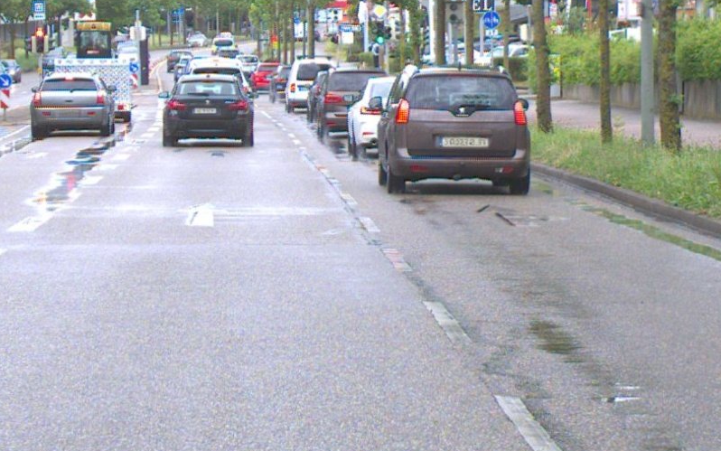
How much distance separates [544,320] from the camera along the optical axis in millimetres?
19334

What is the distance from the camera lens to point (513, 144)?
3802 cm

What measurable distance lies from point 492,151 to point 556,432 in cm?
2494

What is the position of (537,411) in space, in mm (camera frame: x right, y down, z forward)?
(813, 848, 14316)

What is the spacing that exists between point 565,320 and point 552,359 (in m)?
2.60

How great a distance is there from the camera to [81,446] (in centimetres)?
1265

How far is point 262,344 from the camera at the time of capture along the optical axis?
56.4 ft

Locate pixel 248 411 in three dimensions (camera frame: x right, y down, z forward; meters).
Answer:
(-0.50, 0.83, 13.94)

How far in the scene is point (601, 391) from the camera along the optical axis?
15229 mm

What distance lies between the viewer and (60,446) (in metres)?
12.6

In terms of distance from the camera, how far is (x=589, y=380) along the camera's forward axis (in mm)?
15771

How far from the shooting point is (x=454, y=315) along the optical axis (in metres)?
19.3

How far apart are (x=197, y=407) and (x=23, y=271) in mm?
9286

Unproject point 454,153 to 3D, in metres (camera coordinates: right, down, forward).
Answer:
(1.16, -0.88, 38.12)

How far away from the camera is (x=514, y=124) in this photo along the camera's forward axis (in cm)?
3811

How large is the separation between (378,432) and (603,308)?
685 centimetres
